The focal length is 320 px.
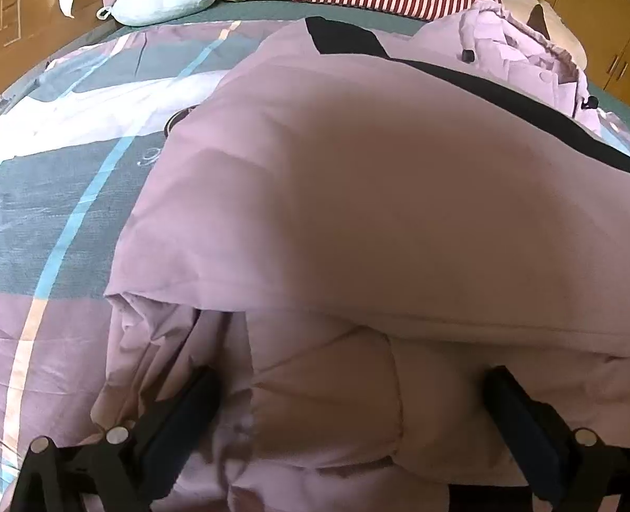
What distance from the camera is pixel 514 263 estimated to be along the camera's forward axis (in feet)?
0.29

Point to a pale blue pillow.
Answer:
[166, 1]

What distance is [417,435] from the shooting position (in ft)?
0.28

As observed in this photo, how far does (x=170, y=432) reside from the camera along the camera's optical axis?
0.07 m

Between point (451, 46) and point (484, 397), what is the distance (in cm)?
33.7

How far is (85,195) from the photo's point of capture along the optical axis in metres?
0.19

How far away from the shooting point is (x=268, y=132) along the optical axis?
0.330ft

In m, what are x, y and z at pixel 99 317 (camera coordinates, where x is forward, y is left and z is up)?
(0.139, 0.113, -0.029)

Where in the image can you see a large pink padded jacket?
[402,195]

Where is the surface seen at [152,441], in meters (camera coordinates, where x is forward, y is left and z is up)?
(0.065, 0.043, -0.046)

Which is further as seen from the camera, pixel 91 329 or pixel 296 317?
pixel 91 329

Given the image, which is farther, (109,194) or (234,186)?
(109,194)

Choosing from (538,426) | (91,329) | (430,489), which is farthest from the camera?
(91,329)

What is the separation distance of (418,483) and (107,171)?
0.27 metres

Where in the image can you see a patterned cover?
[35, 217]

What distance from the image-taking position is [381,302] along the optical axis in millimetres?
88

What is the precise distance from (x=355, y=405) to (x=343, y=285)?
3.5 cm

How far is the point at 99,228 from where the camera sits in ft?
0.57

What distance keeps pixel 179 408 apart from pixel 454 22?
0.44 metres

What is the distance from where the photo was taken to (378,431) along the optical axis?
0.08m
